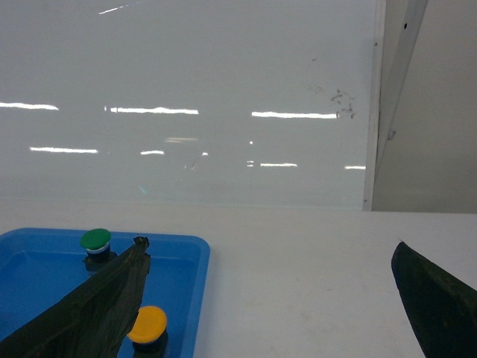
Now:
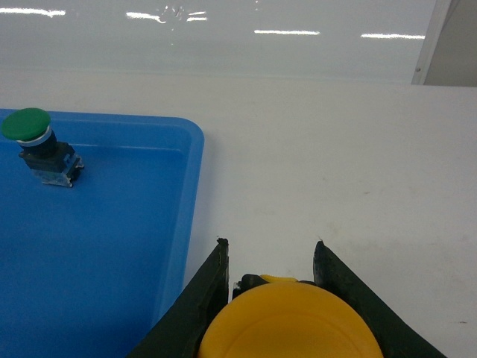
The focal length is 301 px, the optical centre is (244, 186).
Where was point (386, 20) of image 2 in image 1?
[336, 168]
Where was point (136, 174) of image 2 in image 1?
[159, 277]
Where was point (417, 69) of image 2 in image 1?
[364, 200]
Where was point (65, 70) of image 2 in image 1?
[108, 202]
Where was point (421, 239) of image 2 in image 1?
[371, 323]
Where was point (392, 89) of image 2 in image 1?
[348, 214]
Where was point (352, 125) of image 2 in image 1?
[318, 240]
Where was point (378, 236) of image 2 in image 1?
[339, 321]
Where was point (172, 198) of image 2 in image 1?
[185, 293]
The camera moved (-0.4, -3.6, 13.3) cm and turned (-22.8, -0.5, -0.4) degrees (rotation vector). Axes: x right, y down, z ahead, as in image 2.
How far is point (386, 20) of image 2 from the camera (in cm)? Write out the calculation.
Match in image 1: (336, 168)
Lens distortion: small
With the camera's turn undone = (336, 168) rotated by (22.8, 0.5, 0.4) degrees = (350, 38)
Disparity in x = 350 − 386 = -36 px
Pixels from centre = 350 − 244 = 106 px
Depth = (focal length × move right − pixels from centre × move ahead) ÷ disparity = (301 × (-0.4) − 106 × 13.3) ÷ (-36) = (-120.4 − 1409.8) ÷ (-36) = -1530.2 ÷ (-36) = 42.5 cm
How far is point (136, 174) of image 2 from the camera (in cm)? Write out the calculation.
Match in image 1: (159, 277)
Lens distortion: small
With the camera's turn undone = (159, 277) rotated by (22.8, 0.5, 0.4) degrees = (165, 154)
Disparity in x = 165 − 136 = 29 px
Pixels from centre = 165 − 244 = -79 px
Depth = (focal length × move right − pixels from centre × move ahead) ÷ disparity = (301 × (-0.4) − (-79) × 13.3) ÷ 29 = (-120.4 − (-1050.7)) ÷ 29 = 930.3 ÷ 29 = 32.1 cm
